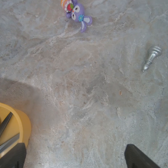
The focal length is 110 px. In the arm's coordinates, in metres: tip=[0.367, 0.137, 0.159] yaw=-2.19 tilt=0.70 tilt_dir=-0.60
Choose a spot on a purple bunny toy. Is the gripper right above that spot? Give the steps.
Purple bunny toy: pixel (75, 13)
Where the gripper would land: (76, 128)
Gap right in the image ≈ -0.003 m
Gap up in the image ≈ 0.254 m
Image right, in the arm's axes = (cos(yaw), sin(yaw)) = (cos(-2.19), sin(-2.19)) = (-0.580, -0.814)
Image up, in the arm's axes = (-sin(yaw), cos(yaw)) = (0.814, -0.580)
Move = gap right · image right + gap up · image up = -0.003 · (-0.580, -0.814) + 0.254 · (0.814, -0.580) = (0.208, -0.145) m
Goal = tip + move = (0.367, 0.137) + (0.208, -0.145) = (0.575, -0.008) m
Length of the move = √(0.208² + (-0.145)²) = 0.254 m
Lined up (within 0.02 m)? 0.254 ≥ 0.02, so no
